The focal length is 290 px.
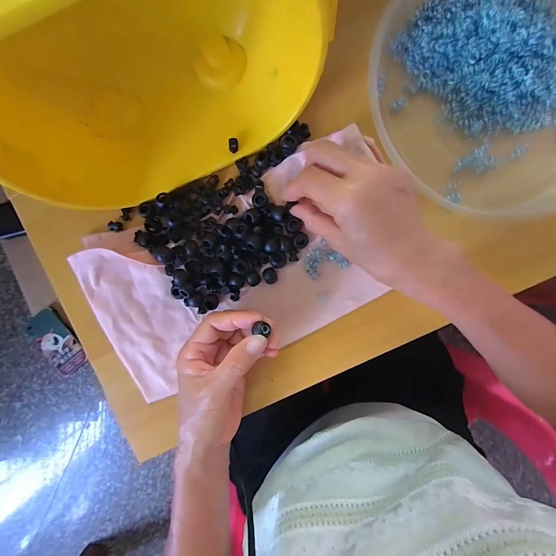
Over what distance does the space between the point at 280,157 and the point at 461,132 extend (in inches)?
6.70

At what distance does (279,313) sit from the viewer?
0.284 meters

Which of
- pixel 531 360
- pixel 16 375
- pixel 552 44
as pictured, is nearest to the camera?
pixel 531 360

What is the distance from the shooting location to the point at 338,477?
0.932ft

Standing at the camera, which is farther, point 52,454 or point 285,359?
point 52,454

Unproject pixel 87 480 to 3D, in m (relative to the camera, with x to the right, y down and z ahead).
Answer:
(-0.581, 0.618, 0.858)

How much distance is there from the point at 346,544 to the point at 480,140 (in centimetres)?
36.3

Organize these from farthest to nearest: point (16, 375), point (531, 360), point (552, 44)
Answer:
1. point (16, 375)
2. point (552, 44)
3. point (531, 360)

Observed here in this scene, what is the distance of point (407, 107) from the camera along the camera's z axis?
0.933ft

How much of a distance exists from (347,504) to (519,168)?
1.149 ft

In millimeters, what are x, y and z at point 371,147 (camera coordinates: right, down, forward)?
(85, -118, 273)

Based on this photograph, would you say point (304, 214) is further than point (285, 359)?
No

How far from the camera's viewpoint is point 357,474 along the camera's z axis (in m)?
0.283

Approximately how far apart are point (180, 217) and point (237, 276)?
0.075m

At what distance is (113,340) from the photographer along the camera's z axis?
28.4 centimetres

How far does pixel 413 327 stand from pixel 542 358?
0.311 feet

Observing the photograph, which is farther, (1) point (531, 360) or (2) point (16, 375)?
(2) point (16, 375)

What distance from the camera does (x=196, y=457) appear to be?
24.1cm

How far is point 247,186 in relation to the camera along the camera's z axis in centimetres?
27.4

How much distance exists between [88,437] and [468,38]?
1172 millimetres

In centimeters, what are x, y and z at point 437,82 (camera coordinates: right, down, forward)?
(14.5, -17.9, 27.7)

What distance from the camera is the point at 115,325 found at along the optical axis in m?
0.284

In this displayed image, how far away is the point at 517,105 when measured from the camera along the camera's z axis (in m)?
0.269
